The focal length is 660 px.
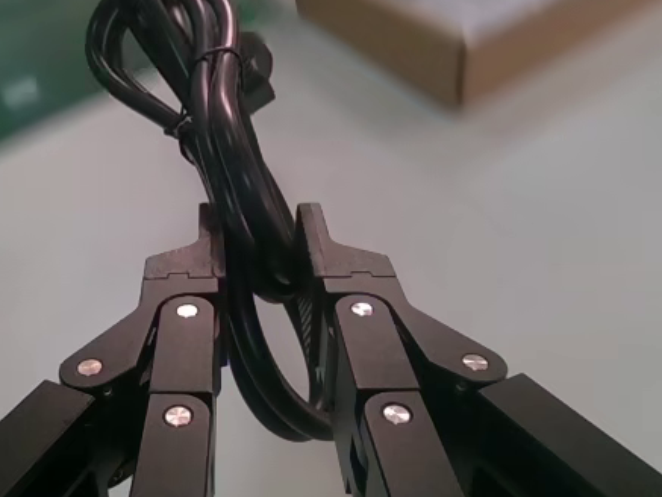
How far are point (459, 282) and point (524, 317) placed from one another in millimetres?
34

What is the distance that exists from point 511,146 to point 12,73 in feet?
6.365

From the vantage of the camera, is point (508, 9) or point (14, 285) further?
point (508, 9)

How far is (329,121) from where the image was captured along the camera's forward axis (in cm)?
43.5

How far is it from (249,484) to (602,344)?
6.54 inches

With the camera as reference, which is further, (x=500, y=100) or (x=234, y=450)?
(x=500, y=100)

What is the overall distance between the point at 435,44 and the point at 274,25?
0.540 ft

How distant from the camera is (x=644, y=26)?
0.453 m

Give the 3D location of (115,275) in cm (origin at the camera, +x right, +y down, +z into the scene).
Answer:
(-12.1, 1.5, 35.7)

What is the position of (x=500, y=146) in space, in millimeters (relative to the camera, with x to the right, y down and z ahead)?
(96, -60, 401)

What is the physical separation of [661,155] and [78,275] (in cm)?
32.6

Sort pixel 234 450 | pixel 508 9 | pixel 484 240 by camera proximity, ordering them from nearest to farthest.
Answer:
pixel 234 450
pixel 484 240
pixel 508 9

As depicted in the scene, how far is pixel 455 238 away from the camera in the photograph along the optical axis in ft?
1.177

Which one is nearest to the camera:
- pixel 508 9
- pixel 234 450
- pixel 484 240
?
pixel 234 450

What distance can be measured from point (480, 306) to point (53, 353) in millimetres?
213

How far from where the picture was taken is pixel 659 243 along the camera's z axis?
347mm

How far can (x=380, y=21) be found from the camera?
429mm

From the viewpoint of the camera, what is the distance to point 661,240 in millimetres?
348

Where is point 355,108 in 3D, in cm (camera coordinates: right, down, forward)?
(1.4, -9.3, 44.0)

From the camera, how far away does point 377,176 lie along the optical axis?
396 millimetres

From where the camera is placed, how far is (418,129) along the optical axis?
0.417 metres

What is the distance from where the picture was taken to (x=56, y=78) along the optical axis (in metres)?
1.874
